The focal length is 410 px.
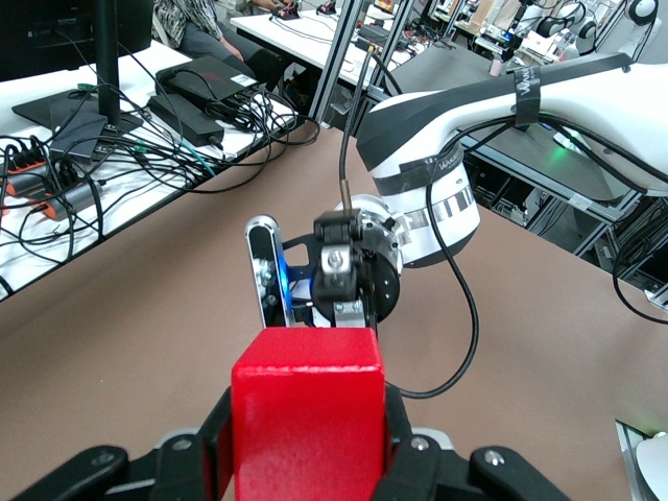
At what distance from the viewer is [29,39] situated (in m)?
0.740

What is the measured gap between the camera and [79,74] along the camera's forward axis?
1.024 meters

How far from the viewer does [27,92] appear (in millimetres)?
890

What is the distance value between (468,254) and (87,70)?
3.616 feet

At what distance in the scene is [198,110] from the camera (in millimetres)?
1070

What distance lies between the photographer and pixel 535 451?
2.144ft

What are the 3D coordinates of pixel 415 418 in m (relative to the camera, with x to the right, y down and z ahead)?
(0.122, 0.252, 0.623)

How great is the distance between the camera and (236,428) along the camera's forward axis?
0.134 meters

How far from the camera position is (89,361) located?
513 mm

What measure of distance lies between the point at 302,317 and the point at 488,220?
1051 mm

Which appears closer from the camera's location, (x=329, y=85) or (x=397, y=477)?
(x=397, y=477)

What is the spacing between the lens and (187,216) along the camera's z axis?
781 millimetres

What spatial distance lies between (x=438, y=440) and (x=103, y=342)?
0.542 meters

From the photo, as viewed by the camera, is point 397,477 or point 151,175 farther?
point 151,175

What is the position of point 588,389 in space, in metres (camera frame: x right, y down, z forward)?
(0.507, 0.272, 0.809)

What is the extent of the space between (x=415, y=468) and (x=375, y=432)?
1.20 inches

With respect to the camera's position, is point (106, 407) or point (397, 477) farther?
point (106, 407)

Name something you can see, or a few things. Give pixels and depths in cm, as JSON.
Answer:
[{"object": "red block", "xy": [308, 423], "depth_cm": 13.3}]
